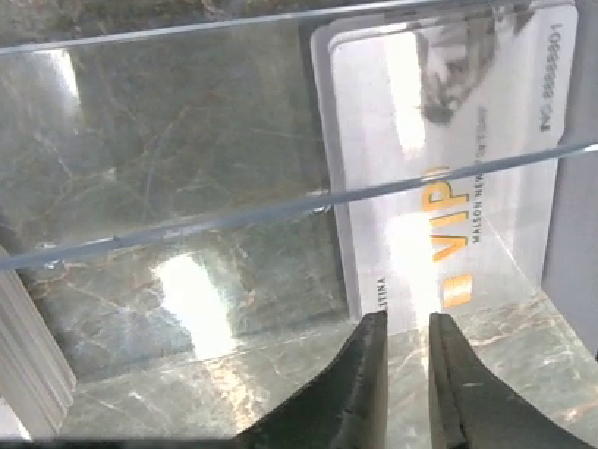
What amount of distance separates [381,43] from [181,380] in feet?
0.364

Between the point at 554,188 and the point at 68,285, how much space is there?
126mm

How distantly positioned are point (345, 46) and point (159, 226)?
60 millimetres

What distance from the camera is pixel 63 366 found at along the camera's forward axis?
6.79 inches

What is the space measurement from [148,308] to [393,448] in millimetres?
115

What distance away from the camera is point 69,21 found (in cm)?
12.5

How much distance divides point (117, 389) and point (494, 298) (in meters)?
0.113

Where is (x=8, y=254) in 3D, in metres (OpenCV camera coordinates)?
(-0.062, 0.007, 0.152)

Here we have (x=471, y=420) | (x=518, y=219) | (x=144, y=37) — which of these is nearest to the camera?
(x=471, y=420)

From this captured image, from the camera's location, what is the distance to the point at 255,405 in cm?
20.3

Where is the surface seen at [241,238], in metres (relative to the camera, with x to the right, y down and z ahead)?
(-0.013, 0.004, 0.161)

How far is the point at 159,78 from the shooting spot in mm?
134

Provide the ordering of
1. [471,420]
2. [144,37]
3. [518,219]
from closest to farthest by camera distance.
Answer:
[471,420] < [144,37] < [518,219]

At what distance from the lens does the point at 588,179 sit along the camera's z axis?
0.144 metres

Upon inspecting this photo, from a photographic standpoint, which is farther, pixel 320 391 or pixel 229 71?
pixel 229 71

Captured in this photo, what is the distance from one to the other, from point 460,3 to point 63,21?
77 millimetres

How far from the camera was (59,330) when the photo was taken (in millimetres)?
168

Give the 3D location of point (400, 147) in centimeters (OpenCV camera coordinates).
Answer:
(2.4, -1.8, 14.9)

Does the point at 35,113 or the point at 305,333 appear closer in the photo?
the point at 35,113

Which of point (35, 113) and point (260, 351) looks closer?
point (35, 113)

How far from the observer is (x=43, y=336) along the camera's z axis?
0.535ft

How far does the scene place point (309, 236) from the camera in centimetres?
16.5

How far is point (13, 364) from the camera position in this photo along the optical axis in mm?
146
